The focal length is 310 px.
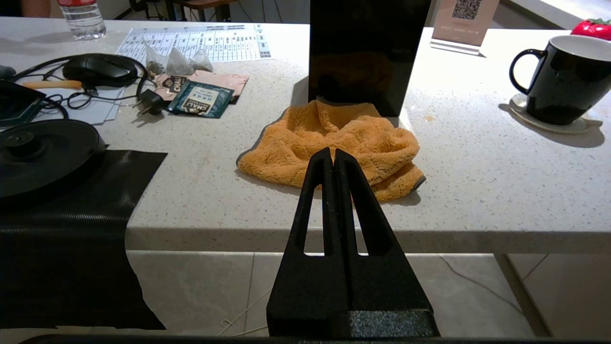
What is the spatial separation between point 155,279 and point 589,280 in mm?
1392

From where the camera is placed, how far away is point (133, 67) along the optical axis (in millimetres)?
505

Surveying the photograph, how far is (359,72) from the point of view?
40.3 centimetres

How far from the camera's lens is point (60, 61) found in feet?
1.832

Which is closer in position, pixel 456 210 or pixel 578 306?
pixel 456 210

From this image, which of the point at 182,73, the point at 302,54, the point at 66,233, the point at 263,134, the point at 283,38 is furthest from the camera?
the point at 283,38

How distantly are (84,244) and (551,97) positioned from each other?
1.904 feet

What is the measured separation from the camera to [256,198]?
329mm

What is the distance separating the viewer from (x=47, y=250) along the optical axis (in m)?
0.301

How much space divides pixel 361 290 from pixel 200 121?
40.2cm

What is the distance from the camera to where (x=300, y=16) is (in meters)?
1.818

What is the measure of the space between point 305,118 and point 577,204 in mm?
316

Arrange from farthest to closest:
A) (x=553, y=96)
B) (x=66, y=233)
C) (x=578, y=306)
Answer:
1. (x=578, y=306)
2. (x=553, y=96)
3. (x=66, y=233)

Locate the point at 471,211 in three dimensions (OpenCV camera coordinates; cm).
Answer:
(17.0, 3.3, 32.2)

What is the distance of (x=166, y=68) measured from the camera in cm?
52.0

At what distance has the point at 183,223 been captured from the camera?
302 millimetres

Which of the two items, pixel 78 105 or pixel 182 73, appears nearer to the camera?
pixel 78 105

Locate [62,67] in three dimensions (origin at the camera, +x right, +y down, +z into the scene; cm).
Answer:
(-37.8, -17.6, 49.1)

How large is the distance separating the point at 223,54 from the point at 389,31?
0.357 metres

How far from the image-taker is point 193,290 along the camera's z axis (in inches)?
45.75

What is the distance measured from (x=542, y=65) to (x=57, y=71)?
0.737 metres

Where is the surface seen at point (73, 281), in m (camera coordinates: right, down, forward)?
(-0.235, 0.104, 0.321)
